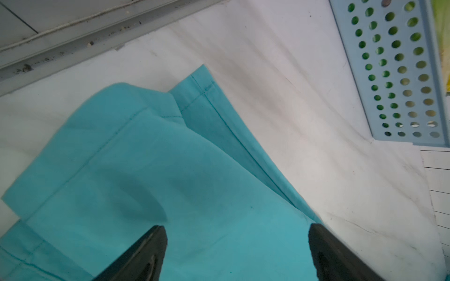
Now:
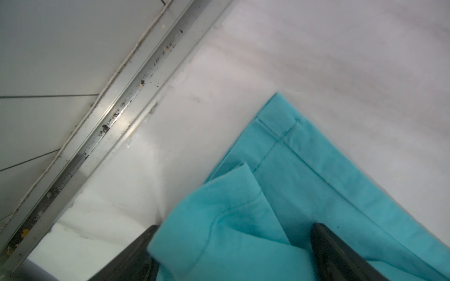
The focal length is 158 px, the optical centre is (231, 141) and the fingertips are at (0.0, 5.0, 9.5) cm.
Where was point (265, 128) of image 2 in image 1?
[194, 82]
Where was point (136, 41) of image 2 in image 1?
[99, 11]
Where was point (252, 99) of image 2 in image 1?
[190, 65]
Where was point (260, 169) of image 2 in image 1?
[189, 108]
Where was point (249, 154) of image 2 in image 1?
[183, 96]
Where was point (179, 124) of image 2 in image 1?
[138, 64]
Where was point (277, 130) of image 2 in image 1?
[201, 85]
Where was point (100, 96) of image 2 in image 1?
[39, 35]
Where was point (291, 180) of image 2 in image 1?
[207, 120]
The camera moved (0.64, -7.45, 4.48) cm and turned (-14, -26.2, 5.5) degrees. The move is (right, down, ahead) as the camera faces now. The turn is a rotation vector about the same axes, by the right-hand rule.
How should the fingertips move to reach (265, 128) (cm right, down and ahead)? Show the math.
Match in image 1: (194, 82)
Lens distortion: small
Without the rotation = (194, 82) rotated by (14, 26.2, -5.5) degrees = (259, 34)
Disparity in y = 34 - 128 = -94 px
Pixels from centre = 34 - 141 = -107 px
Depth = (focal length · move down - pixels from centre · move ahead) / disparity = (158 · (-7.45) - (-107) · 4.48) / (-94) = (-1177.1 - (-479.36)) / (-94) = -697.74 / (-94) = 7.4 cm
Right of the camera = (x - centre x) · depth / focal length = (265 - 231) · 7.4 / 158 = 1.6 cm
Down from the camera = (y - centre y) · depth / focal length = (128 - 141) · 7.4 / 158 = -0.6 cm
Offset = (right, down, depth) - fingertips = (1.6, -0.6, 7.4) - (0.0, 5.0, 9.5) = (1.6, -5.6, -2.1) cm
Would closing now pinch that exact spot? no
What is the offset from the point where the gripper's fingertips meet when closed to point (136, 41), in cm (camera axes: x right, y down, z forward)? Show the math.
Match in image 1: (99, 11)
Lens distortion: small, but non-square pixels can throw off triangulation
Estimated depth ≈ 10.2 cm
Right of the camera ≈ -6.2 cm
Down from the camera ≈ -6.0 cm
Offset = (right, down, depth) - fingertips = (-6.2, -6.0, 10.2) - (0.0, 5.0, 9.5) = (-6.2, -11.0, 0.7) cm
Would closing now pinch that exact spot? no
